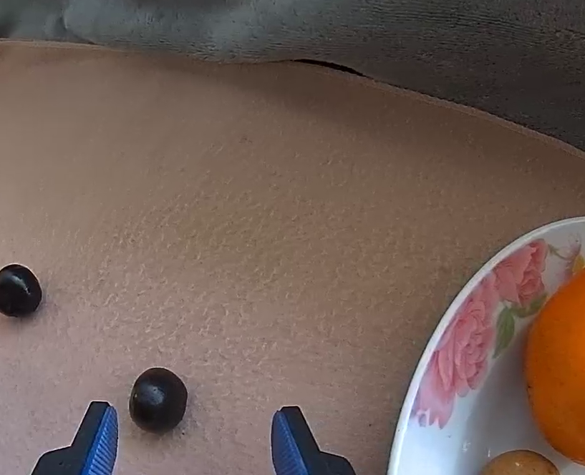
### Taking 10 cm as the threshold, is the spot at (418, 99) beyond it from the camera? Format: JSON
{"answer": true}

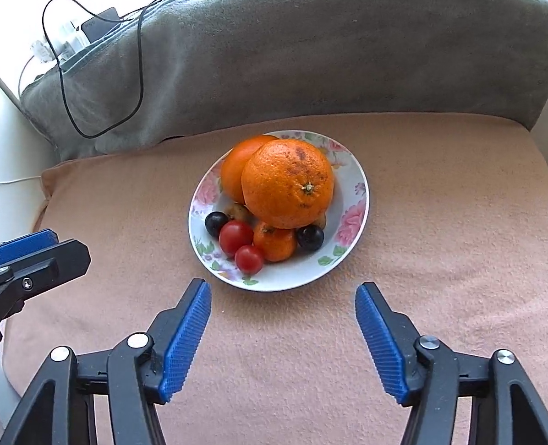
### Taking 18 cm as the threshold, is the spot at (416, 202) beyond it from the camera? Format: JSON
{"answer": true}

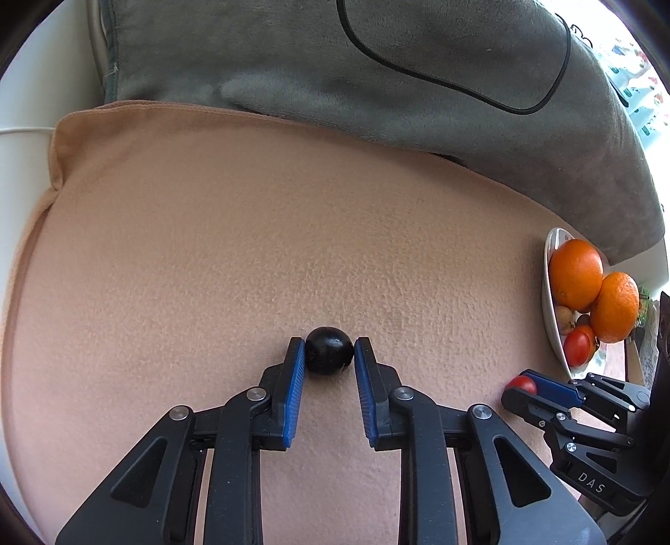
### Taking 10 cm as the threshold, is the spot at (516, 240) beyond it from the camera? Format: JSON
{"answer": true}

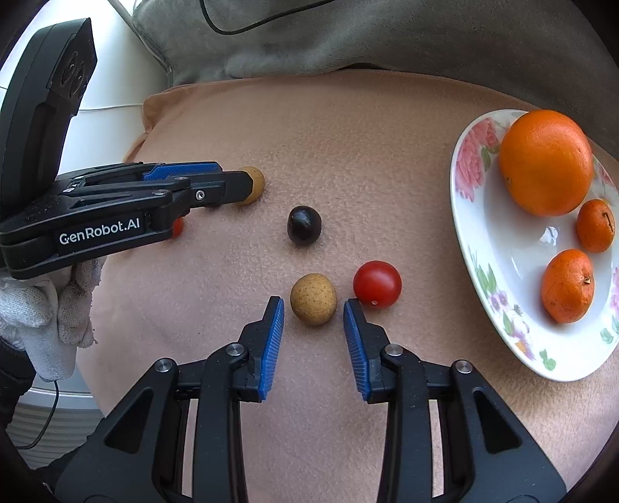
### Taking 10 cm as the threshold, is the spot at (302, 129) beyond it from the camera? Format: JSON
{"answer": true}

